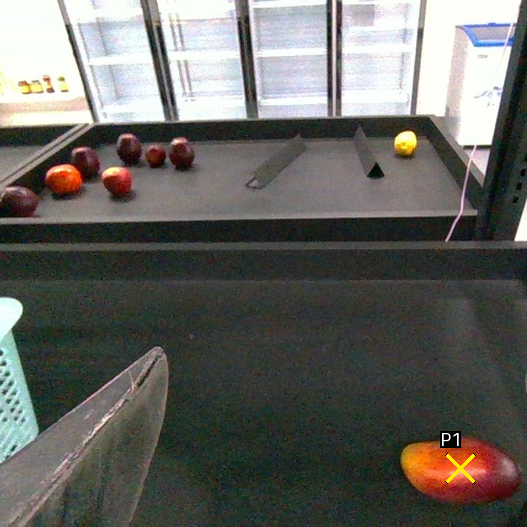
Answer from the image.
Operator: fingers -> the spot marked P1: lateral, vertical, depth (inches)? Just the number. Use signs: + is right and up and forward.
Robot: 5.9, -13.5, 8.5
